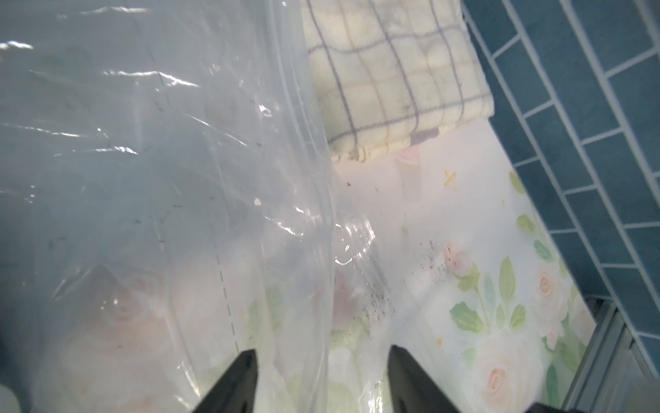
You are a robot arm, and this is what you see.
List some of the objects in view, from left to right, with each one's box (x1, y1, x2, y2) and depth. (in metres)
1. clear plastic bag: [0, 0, 333, 413]; 0.172 m
2. checkered cloth: [301, 0, 494, 161]; 0.202 m

